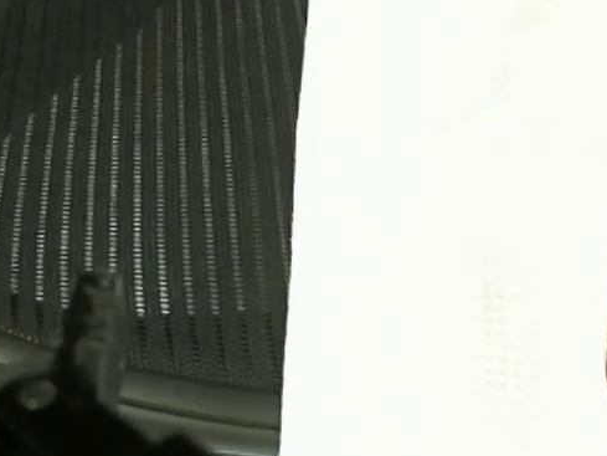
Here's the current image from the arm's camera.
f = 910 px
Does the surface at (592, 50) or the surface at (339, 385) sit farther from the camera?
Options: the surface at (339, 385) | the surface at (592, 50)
the surface at (592, 50)
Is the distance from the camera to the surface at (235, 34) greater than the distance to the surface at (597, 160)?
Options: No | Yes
Yes
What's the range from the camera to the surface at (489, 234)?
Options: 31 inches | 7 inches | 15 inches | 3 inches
15 inches
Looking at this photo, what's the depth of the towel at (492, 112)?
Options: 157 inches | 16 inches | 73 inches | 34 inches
16 inches
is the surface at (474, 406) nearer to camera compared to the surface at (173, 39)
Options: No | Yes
Yes
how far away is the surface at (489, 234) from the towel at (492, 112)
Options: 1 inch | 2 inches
2 inches
